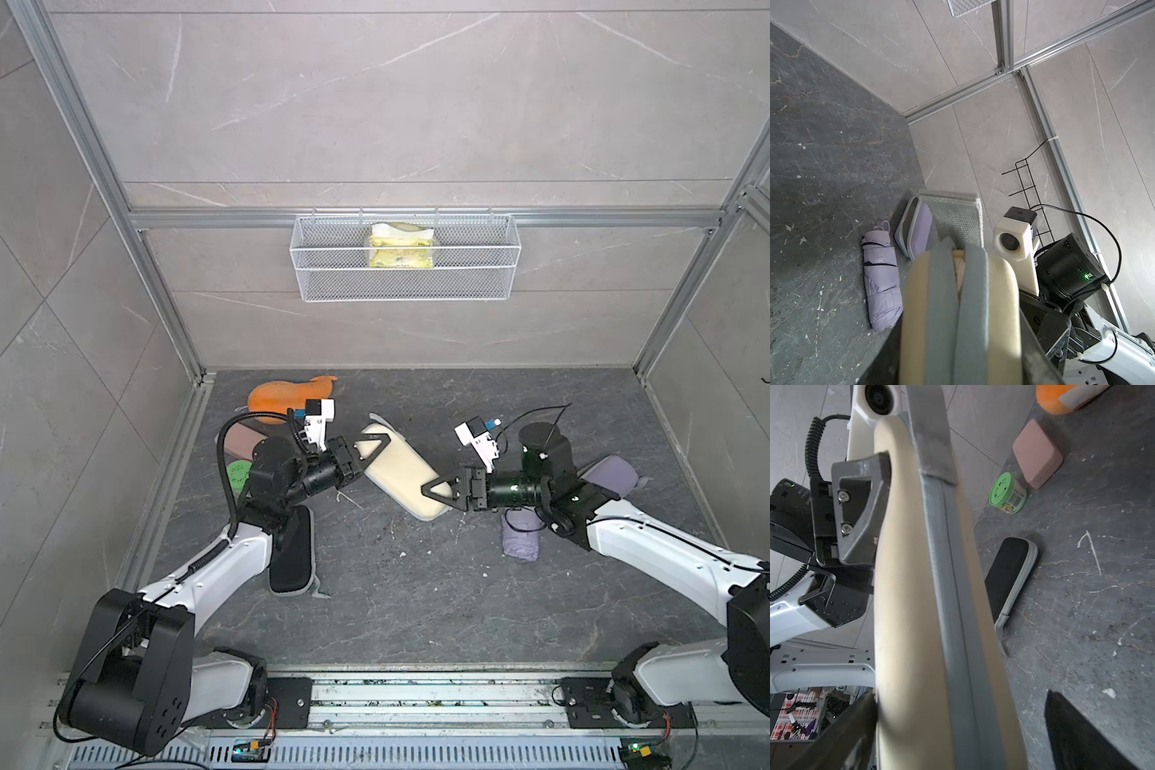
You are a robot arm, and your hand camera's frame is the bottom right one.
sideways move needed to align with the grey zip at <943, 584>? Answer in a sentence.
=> The lateral move that lines the hand up with the grey zip at <943, 584> is 0.8 cm left.
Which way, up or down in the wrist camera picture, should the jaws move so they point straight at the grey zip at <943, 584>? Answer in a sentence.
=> In the camera picture, the jaws need to travel toward the grey zip at <943, 584> by going up.
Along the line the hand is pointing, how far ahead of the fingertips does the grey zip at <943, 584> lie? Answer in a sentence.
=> Ignoring sideways offset, the grey zip at <943, 584> is ahead of the fingertips along the approach axis by 0.9 cm.
